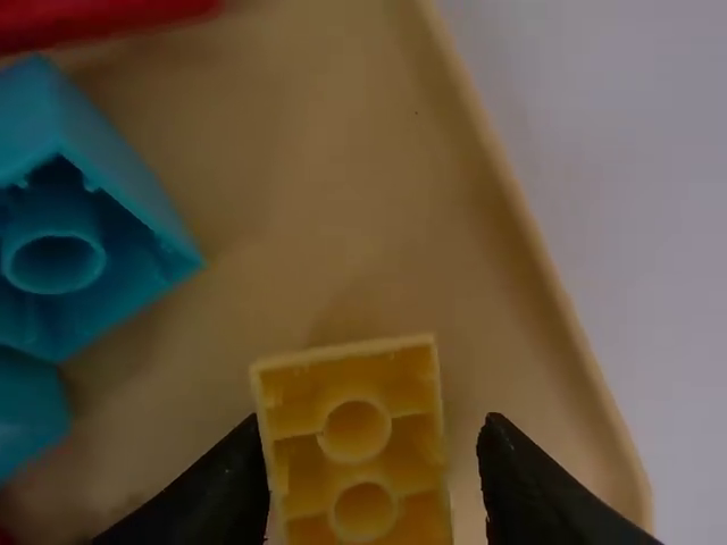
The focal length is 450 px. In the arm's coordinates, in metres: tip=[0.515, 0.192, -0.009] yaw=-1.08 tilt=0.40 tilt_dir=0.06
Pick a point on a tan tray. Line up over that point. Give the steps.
Tan tray: pixel (534, 239)
Going straight down, the gripper lands at: (375, 437)
Offset right in the image: about 0.036 m
Offset up in the image: about 0.042 m
Image right, in the arm's axes = (cos(yaw), sin(yaw)) = (cos(-1.08), sin(-1.08)) = (0.471, -0.882)
Image up, in the arm's axes = (-sin(yaw), cos(yaw)) = (0.882, 0.471)
Move = offset right * image right + offset up * image up = 0.036 * (0.471, -0.882) + 0.042 * (0.882, 0.471) = (0.054, -0.012) m
Goal = tip + move = (0.515, 0.192) + (0.054, -0.012) = (0.569, 0.180) m
Distance to move = sqrt(0.054^2 + (-0.012)^2) = 0.055 m
Lined up to begin with (within 0.02 m)? 0.055 >= 0.02, so no
